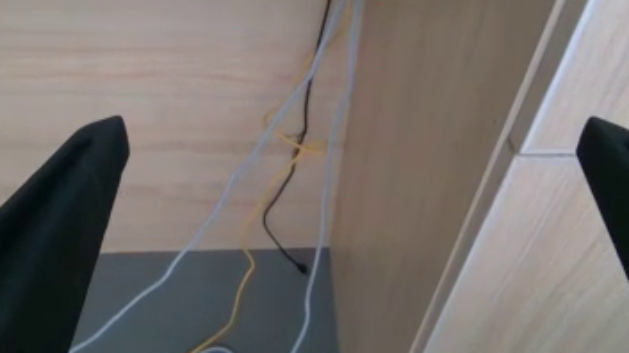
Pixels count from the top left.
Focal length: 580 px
Operator: Is the surface at [587, 29] further away from the camera than the surface at [510, 284]?
Robot: no
Operator: From where this photo was taken, how far away is the surface at [451, 79]? A rough figure will do. Tell me briefly.
Robot: That's 18 inches.
Operator: Looking at this photo, what's the depth of the surface at [351, 159]? A rough figure will do. Tell me briefly.
Robot: Somewhere near 37 inches.
Operator: How far off is the surface at [325, 147] from whoever took this picture? A rough figure will do. Tell me briefly.
Robot: 40 inches, roughly.
Operator: how far apart the surface at [277, 66] and the surface at [587, 29]
A rough figure will do. Tell me briefly.
Robot: roughly 26 inches
Operator: How far is the surface at [277, 66] from me, looking through this camera? A rough figure will do. Tell me briefly.
Robot: Depth: 36 inches.
Operator: What depth would a depth sensor at the camera report for the surface at [20, 266]? A rough figure will do. Tell me briefly.
Robot: That's 3 inches.
